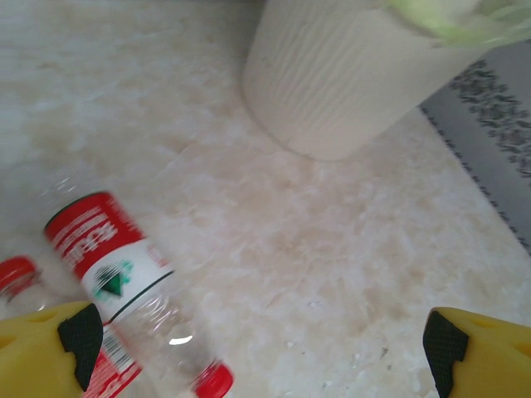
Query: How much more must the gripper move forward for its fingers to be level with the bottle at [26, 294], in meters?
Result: 0.135
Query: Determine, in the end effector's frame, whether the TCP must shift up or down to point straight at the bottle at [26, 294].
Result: down
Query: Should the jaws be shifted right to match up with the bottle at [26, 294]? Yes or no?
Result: no
